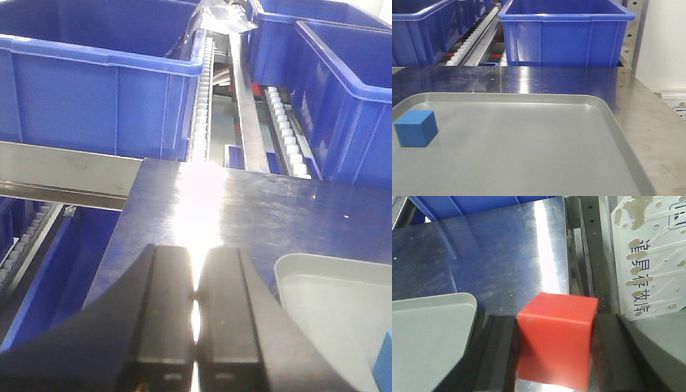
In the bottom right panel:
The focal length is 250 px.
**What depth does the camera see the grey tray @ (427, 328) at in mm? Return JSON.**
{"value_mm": 365}

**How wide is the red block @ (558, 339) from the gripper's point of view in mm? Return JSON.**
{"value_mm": 32}

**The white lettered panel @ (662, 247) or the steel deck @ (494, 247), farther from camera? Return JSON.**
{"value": "white lettered panel"}

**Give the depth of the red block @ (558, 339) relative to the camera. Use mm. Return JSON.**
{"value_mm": 112}

